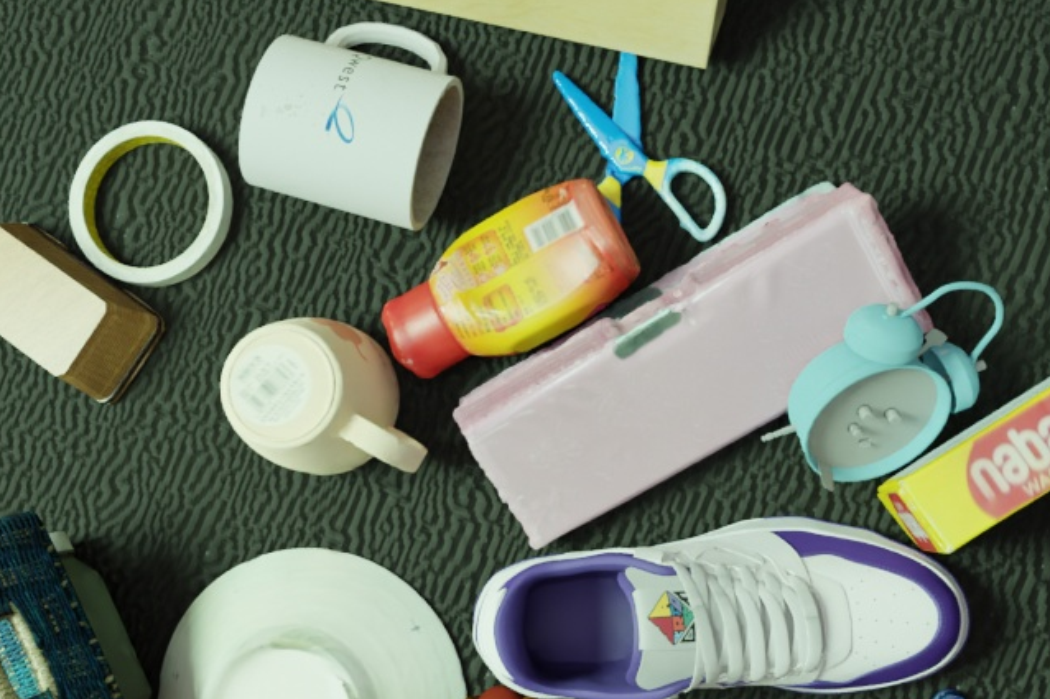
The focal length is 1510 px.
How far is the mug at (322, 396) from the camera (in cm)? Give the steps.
Opposite edges: (219, 392), (398, 392)
True size across the line of sight ≈ 9.4 cm
Apparent size = 398 − 219 = 179 px
Distance from the camera = focal length × true size ÷ apparent size = 1510 × 9.4 ÷ 179 = 79.3 cm
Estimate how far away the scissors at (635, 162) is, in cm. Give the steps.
Opposite edges: (554, 71), (714, 238)
True size across the line of sight ≈ 12.4 cm
Apparent size = √((714 − 554)² + (238 − 71)²) = 231 px
Distance from the camera = focal length × true size ÷ apparent size = 1510 × 12.4 ÷ 231 = 81.1 cm
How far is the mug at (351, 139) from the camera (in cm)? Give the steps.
Opposite edges: (239, 126), (460, 126)
True size across the line of sight ≈ 12.0 cm
Apparent size = 460 − 239 = 221 px
Distance from the camera = focal length × true size ÷ apparent size = 1510 × 12.0 ÷ 221 = 82.0 cm
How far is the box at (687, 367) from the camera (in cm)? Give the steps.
Opposite edges: (488, 479), (893, 235)
True size across the line of sight ≈ 24.7 cm
Apparent size = √((893 − 488)² + (479 − 235)²) = 473 px
Distance from the camera = focal length × true size ÷ apparent size = 1510 × 24.7 ÷ 473 = 78.9 cm
